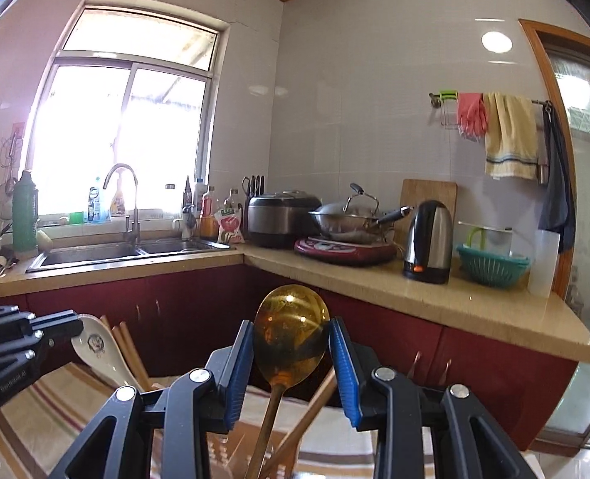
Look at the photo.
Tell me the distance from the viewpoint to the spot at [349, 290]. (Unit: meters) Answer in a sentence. The z-distance from the camera to the spot at [349, 290] is 0.625 m.
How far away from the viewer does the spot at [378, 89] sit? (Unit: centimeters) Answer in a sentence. The camera is separated from the spot at [378, 89] by 112.3 cm.
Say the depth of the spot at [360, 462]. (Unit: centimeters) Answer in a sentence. The camera is separated from the spot at [360, 462] by 26.8 cm.
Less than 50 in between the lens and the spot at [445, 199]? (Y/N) Y
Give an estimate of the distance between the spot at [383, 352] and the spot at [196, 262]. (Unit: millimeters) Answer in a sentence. The distance of the spot at [383, 352] from the spot at [196, 262] is about 632 mm.
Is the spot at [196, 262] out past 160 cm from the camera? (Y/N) N
